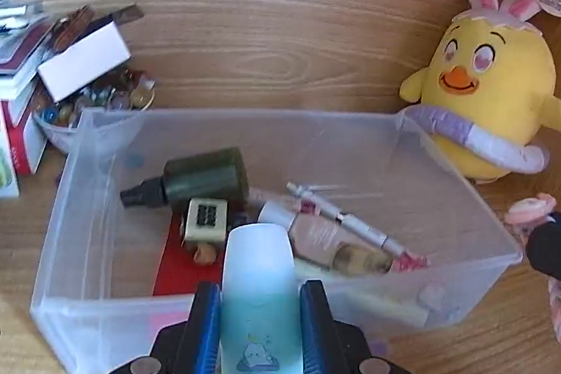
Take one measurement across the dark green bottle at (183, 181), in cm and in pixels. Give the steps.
Actual size ≈ 3.3 cm
Edges: (180, 158), (186, 205)
Size in the image = √((186 - 180)² + (205 - 158)²) = 47 px
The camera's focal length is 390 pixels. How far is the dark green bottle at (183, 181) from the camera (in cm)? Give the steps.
Depth = focal length × actual size / size in the image = 390 × 3.3 / 47 = 27.4 cm
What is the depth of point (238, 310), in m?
0.114
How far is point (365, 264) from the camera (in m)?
0.250
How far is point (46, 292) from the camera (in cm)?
13.9
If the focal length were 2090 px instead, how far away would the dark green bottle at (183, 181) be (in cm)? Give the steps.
Depth = focal length × actual size / size in the image = 2090 × 3.3 / 47 = 146.7 cm
